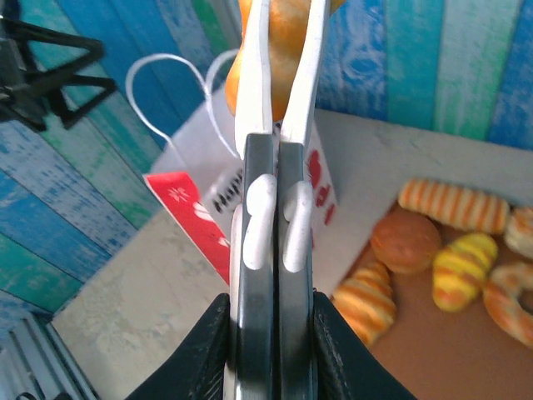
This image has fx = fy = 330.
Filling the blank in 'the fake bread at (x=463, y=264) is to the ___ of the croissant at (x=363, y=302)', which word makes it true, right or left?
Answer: Right.
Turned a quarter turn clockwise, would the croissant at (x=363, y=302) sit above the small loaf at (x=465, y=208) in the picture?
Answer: Yes.
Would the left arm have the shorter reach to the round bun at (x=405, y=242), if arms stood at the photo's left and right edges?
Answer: No.
